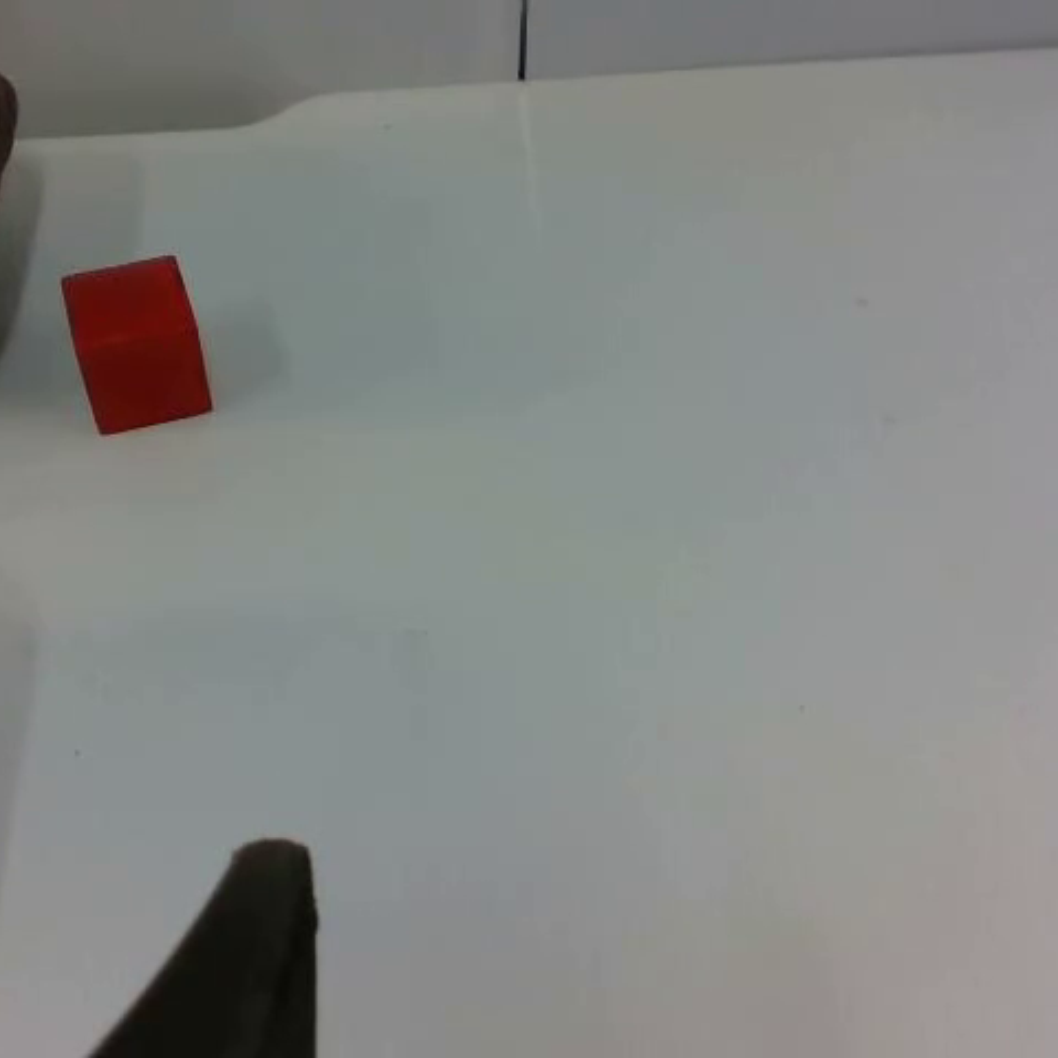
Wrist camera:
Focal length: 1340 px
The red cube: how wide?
It measures about 4.9 cm.
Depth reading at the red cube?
The depth is 53.6 cm.
